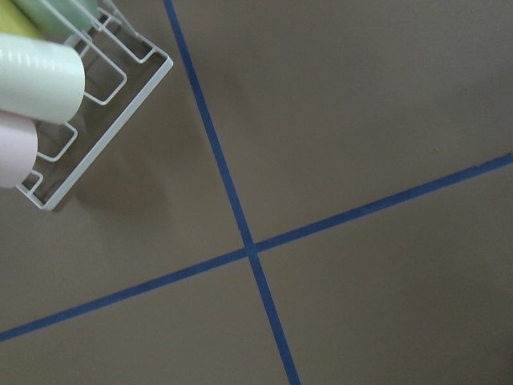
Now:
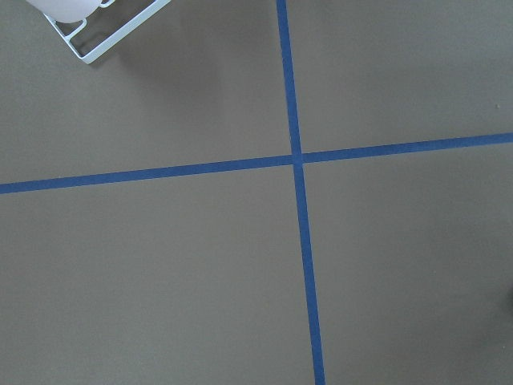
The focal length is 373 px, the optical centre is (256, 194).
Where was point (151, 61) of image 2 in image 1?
[103, 193]
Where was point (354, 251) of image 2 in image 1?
[331, 333]
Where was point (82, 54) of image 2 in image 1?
[44, 203]
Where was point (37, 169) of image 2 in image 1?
[18, 316]
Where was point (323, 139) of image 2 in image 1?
[271, 224]
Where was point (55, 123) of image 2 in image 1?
[30, 269]
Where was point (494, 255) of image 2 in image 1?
[484, 304]
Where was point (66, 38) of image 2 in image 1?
[29, 193]
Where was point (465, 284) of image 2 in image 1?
[462, 344]
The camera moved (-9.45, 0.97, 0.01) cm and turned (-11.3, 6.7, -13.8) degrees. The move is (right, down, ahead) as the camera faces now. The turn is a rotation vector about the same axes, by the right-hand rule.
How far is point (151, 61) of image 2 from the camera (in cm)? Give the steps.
In image 1: (103, 193)
Lens distortion: small
With the camera's turn undone = (103, 193) rotated by (11.3, -6.7, 13.8) degrees = (58, 71)
Disparity in x = 58 - 151 = -93 px
Pixels from centre = 58 - 256 = -198 px
Depth = (focal length * move right - pixels from centre * move ahead) / disparity = (373 * (-9.45) - (-198) * 0.01) / (-93) = (-3524.85 - (-1.98)) / (-93) = -3522.87 / (-93) = 37.9 cm
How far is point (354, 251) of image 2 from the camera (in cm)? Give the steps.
In image 1: (331, 333)
Lens distortion: small
With the camera's turn undone = (331, 333) rotated by (11.3, -6.7, 13.8) degrees = (260, 261)
Disparity in x = 260 - 354 = -94 px
Pixels from centre = 260 - 256 = 4 px
Depth = (focal length * move right - pixels from centre * move ahead) / disparity = (373 * (-9.45) - 4 * 0.01) / (-94) = (-3524.85 - 0.04) / (-94) = -3524.89 / (-94) = 37.5 cm
